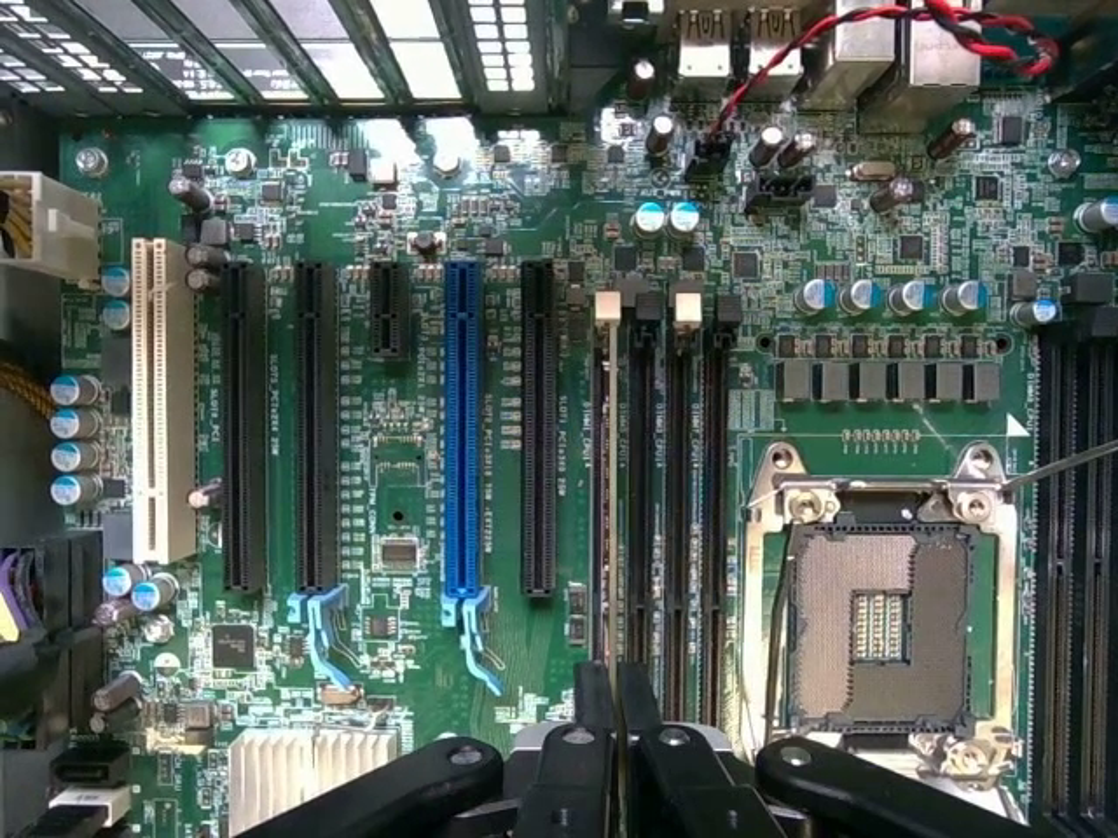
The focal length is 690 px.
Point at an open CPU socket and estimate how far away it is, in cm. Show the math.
Pixel: (883, 611)
Edge pixels: (739, 614), (1017, 618)
Span in pixels = √((1017 − 739)² + (618 − 614)²) = 278 px
Real span ≈ 7.9 cm
Distance from the camera = focal length × real span ÷ span in pixels = 690 × 7.9 ÷ 278 = 19.6 cm
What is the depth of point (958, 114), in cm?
18.8
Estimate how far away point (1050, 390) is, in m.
0.188
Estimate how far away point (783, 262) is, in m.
0.191
